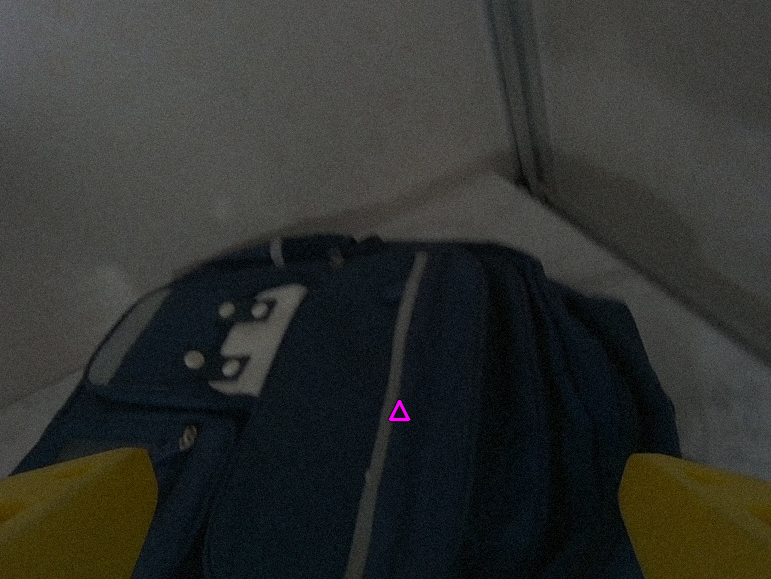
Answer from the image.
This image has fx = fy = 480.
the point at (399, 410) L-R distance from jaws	Right: 0.6 centimeters.
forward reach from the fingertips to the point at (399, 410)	14.4 centimeters.
